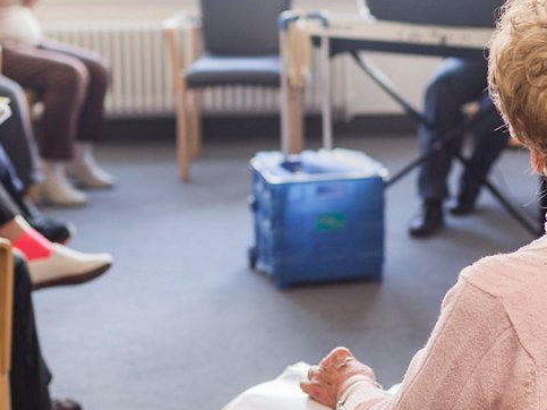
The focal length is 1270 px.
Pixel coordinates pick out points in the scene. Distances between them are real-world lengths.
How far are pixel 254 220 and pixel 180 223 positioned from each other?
1.73 feet

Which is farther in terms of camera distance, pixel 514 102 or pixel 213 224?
pixel 213 224

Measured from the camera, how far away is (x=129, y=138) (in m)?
5.81

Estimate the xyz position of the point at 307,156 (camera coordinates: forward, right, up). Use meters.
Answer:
(3.96, 0.11, 0.15)

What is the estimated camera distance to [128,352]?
3.31m

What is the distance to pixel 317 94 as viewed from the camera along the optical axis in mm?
5608

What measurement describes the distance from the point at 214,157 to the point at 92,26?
2.59 ft

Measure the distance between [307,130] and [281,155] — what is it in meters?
1.65

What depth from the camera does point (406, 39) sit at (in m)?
3.62

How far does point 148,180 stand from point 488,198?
135 cm

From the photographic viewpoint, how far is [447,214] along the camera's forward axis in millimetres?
4516

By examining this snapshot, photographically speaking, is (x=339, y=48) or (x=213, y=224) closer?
(x=339, y=48)

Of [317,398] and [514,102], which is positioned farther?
[317,398]

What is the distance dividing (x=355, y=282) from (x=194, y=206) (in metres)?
1.04

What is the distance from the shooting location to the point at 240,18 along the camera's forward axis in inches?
205

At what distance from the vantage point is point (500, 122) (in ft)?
14.3

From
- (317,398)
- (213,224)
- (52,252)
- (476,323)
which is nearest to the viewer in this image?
(476,323)

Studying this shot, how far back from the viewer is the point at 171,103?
5674mm

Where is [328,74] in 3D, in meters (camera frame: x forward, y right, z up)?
(3.93, 0.17, 0.41)

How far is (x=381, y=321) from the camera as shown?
3.47 meters

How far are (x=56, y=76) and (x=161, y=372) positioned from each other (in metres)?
1.87

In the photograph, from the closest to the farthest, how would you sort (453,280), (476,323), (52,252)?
(476,323) → (52,252) → (453,280)

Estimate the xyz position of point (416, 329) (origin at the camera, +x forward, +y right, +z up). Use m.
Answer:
(3.40, 0.38, -0.33)
